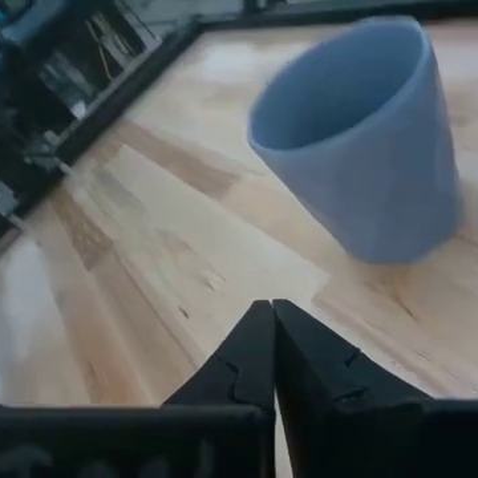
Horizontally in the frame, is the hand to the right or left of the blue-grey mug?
left
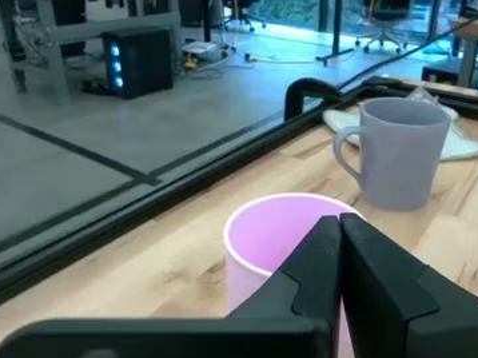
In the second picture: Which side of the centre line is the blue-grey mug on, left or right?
right
